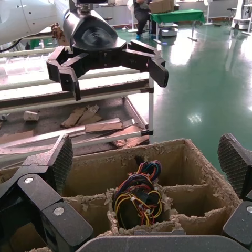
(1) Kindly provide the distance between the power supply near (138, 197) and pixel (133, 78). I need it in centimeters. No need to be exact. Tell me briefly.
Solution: A straight line from the power supply near (138, 197) to pixel (133, 78) would be 89 cm long.
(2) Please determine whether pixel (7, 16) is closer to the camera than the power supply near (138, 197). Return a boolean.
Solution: false
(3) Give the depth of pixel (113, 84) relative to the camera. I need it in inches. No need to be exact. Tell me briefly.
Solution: The camera sees pixel (113, 84) at a depth of 45 in.
